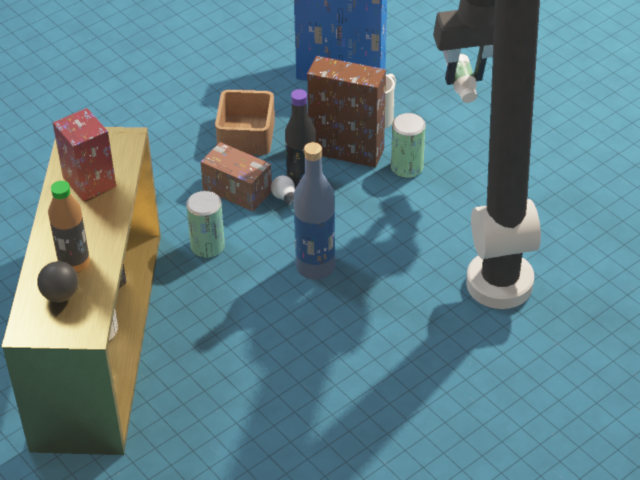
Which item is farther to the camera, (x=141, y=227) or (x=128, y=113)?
(x=128, y=113)

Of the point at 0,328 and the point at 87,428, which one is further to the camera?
the point at 0,328

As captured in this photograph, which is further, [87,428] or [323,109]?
[323,109]

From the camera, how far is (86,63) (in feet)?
10.842

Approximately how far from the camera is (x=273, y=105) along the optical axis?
311.9 centimetres

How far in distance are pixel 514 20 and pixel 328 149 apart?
2.437 feet

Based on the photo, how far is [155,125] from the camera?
315.6 cm

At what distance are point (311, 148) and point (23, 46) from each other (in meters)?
0.993

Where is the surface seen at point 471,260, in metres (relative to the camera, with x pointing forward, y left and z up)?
(2.869, -0.291, -0.039)

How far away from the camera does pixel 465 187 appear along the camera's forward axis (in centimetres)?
301.1

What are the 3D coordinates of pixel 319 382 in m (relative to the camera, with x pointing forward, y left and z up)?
(2.663, 0.001, -0.254)

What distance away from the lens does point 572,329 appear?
8.999 feet

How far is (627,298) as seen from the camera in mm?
2795

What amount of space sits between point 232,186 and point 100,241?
0.485 m

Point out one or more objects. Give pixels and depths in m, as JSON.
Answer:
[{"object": "bottle", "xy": [465, 80], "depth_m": 2.832}]

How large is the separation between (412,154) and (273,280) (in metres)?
0.396

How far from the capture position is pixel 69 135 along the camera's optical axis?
99.19 inches

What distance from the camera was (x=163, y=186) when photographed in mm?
3024
